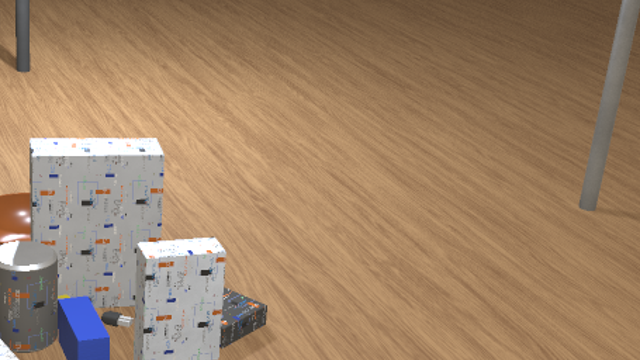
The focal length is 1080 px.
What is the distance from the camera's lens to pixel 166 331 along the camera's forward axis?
3.664 ft

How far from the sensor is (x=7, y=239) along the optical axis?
4.811 ft

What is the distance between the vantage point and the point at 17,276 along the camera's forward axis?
116.3 cm

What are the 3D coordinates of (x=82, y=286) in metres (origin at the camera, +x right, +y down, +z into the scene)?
(-0.291, 0.130, 1.302)

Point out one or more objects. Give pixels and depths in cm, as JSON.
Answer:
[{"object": "box", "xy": [96, 211], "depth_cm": 127.2}]

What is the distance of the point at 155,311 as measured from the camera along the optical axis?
1.103 m

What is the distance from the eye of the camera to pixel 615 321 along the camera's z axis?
142.8cm

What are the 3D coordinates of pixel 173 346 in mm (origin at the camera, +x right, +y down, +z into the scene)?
(-155, 176, 1127)

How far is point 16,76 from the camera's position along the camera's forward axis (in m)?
2.214

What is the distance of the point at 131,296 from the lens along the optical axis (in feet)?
4.350

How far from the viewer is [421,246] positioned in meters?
1.595
